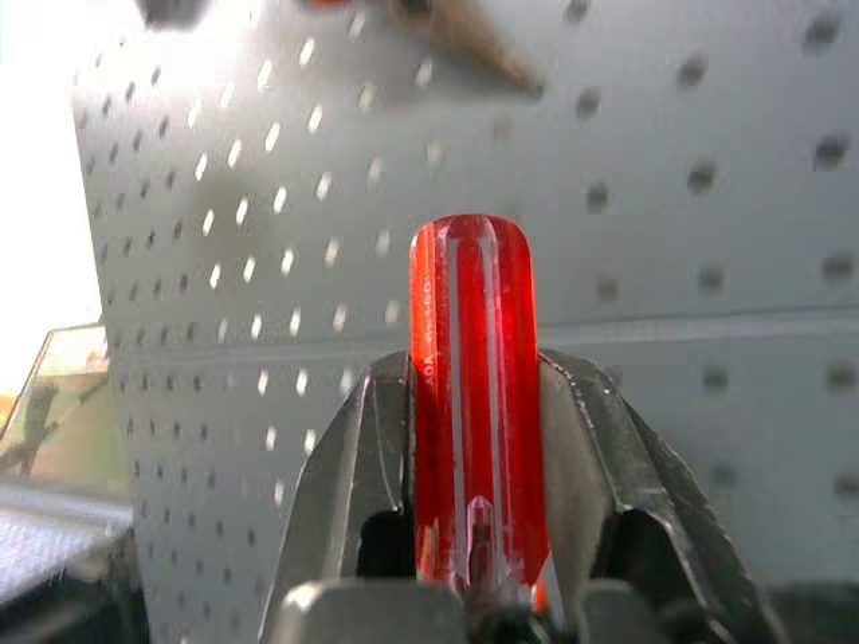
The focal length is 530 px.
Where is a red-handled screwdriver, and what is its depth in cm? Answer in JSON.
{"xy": [471, 337], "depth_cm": 9.2}
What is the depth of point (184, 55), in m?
0.23
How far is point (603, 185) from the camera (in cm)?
13.6
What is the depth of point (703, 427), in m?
0.13
